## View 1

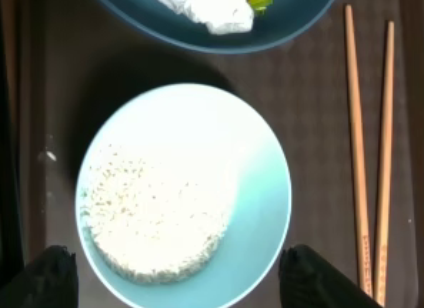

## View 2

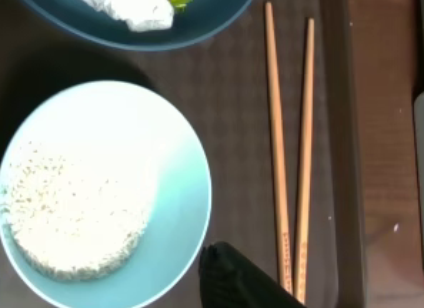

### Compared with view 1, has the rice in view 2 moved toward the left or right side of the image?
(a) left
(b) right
(a) left

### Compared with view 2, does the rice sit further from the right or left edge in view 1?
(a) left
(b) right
(a) left

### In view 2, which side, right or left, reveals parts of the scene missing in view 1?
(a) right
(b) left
(a) right

